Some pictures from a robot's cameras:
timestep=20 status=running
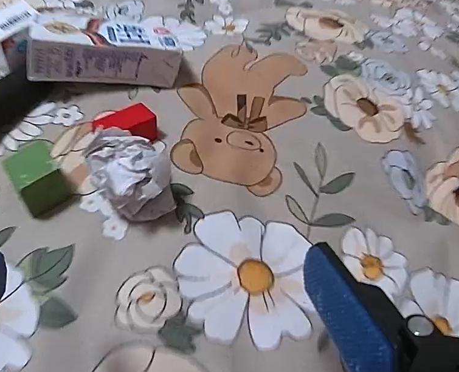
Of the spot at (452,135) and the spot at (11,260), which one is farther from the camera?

The spot at (452,135)

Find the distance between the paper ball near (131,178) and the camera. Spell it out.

Eighteen centimetres

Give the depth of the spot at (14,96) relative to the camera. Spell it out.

Twenty-four centimetres

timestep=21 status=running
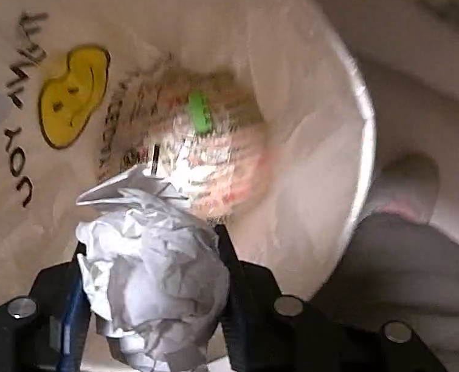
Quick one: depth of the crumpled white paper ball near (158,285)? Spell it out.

Eight centimetres

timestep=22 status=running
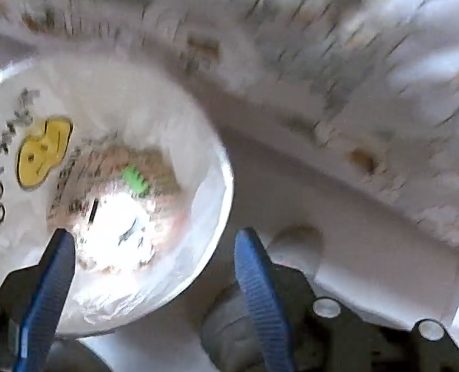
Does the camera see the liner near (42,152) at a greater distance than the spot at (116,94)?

Yep

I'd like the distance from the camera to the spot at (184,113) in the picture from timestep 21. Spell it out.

Forty-four centimetres

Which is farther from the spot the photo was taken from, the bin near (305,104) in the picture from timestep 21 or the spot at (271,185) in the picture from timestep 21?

The spot at (271,185) in the picture from timestep 21

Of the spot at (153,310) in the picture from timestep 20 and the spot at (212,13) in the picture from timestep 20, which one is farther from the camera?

The spot at (212,13) in the picture from timestep 20

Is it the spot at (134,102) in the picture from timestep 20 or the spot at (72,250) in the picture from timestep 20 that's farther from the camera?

The spot at (134,102) in the picture from timestep 20

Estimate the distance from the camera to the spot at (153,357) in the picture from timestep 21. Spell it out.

Eight centimetres

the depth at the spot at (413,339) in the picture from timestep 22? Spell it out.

Seven centimetres

